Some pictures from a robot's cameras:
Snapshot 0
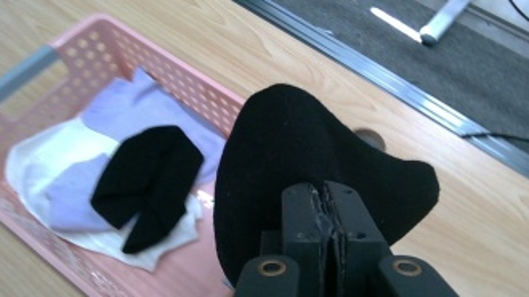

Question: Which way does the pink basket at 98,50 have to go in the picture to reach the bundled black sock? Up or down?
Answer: down

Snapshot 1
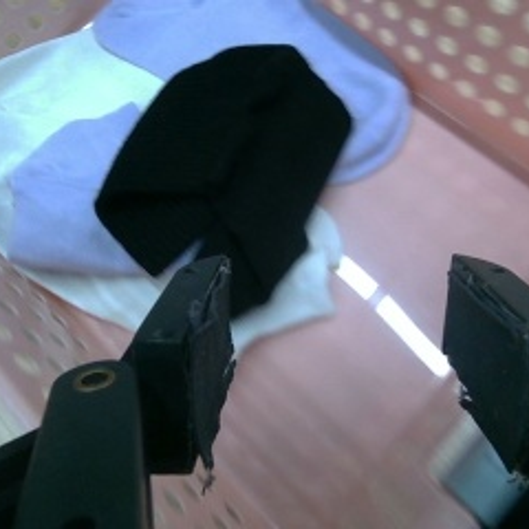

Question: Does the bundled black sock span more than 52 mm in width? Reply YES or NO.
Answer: YES

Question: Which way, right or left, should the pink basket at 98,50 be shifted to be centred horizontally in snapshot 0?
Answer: right

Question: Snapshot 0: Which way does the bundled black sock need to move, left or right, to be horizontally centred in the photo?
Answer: right

